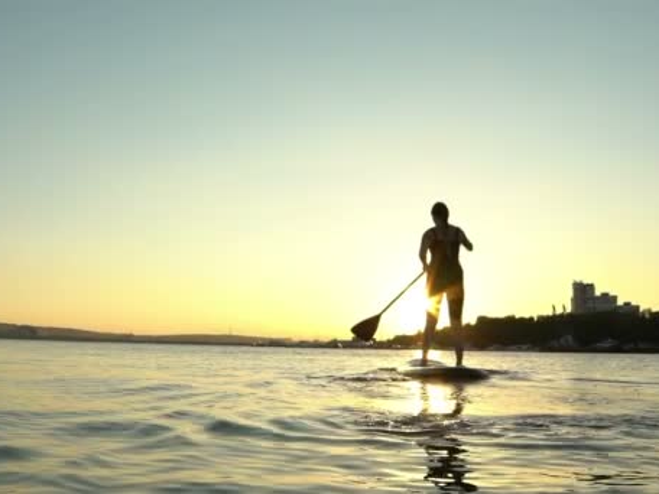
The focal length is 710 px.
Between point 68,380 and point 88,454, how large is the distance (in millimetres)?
8953

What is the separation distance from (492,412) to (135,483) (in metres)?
5.28

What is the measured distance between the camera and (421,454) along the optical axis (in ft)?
19.0

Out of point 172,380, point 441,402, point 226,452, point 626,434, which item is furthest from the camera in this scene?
point 172,380

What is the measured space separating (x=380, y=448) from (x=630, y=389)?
9241 mm

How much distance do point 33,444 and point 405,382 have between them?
28.2ft

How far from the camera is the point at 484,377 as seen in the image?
47.7 ft

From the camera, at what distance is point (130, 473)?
16.0ft

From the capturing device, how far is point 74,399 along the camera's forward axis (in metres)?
9.88

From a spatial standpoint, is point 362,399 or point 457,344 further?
point 457,344

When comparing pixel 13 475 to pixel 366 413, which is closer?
pixel 13 475

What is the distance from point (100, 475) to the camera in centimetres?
475

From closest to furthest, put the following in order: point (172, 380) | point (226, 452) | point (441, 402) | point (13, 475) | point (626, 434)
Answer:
point (13, 475) → point (226, 452) → point (626, 434) → point (441, 402) → point (172, 380)

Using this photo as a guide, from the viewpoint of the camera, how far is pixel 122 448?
587 cm

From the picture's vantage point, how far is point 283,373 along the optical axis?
18.2m

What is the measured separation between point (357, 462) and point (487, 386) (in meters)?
7.87

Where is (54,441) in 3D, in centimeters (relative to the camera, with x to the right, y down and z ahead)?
(-241, 170, 612)

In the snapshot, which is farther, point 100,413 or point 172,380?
point 172,380

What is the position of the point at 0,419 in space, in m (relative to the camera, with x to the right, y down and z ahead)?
(-3.55, 1.87, 7.54)

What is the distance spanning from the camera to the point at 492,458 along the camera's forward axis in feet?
18.6

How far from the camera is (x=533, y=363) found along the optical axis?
30.9m

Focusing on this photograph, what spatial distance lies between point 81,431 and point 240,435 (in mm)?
1539

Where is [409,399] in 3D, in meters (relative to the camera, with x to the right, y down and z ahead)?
(1.14, 2.18, 10.16)
